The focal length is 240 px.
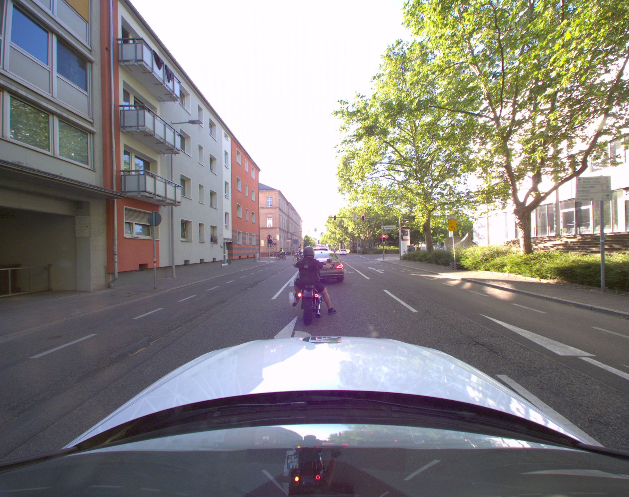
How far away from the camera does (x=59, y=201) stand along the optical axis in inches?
328

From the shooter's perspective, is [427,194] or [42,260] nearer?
[42,260]

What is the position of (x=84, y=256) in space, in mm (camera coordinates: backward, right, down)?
(-8897, -8881, 367)

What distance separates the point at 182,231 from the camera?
50.3ft

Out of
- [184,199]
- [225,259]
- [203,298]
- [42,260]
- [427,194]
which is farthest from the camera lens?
[225,259]

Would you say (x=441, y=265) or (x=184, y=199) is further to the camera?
(x=441, y=265)

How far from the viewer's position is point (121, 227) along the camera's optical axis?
1000cm

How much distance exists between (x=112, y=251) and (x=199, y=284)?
359 centimetres

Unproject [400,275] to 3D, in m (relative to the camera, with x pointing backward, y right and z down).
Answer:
(-13.27, 4.60, 1.57)

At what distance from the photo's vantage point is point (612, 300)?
619 cm

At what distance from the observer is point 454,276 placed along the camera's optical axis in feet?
39.8

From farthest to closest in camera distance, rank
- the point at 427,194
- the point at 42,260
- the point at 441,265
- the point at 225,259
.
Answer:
the point at 225,259
the point at 427,194
the point at 441,265
the point at 42,260

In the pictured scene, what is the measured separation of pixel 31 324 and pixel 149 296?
10.6ft

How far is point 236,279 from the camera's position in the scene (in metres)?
12.6

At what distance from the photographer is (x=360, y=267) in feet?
61.0

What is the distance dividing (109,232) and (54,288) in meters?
2.77

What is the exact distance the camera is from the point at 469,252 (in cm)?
1449

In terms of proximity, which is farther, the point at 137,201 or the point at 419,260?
the point at 419,260

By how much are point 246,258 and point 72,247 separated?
18.2m

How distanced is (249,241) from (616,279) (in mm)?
26642

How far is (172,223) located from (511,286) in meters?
16.2

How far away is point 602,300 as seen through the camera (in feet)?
20.4

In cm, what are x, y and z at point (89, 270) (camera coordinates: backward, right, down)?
(-886, -864, 87)
